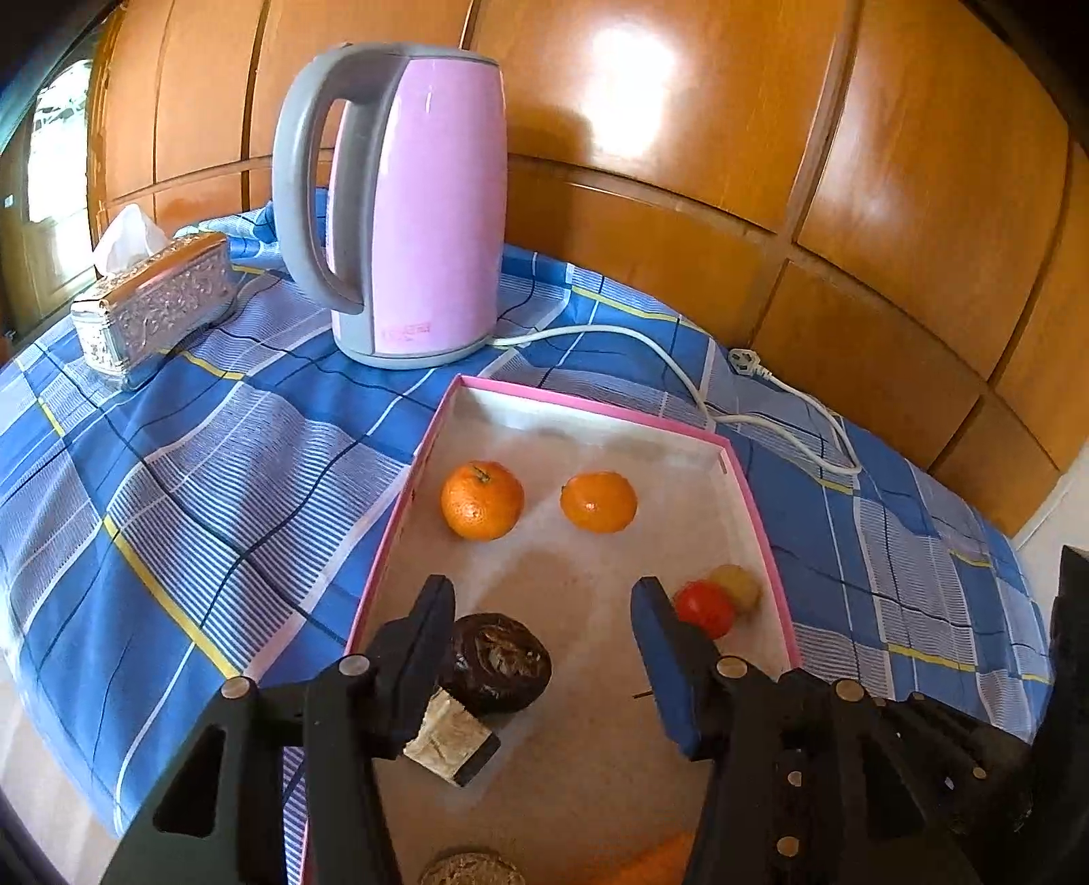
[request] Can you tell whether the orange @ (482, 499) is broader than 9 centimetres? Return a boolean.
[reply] false
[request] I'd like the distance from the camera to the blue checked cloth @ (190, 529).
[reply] That's 16.5 centimetres.
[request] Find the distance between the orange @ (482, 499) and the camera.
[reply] 18.3 centimetres or so.
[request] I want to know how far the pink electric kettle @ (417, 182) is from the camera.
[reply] About 20.5 centimetres from the camera.
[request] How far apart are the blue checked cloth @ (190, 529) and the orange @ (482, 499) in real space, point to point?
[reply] 16.5 centimetres or so.
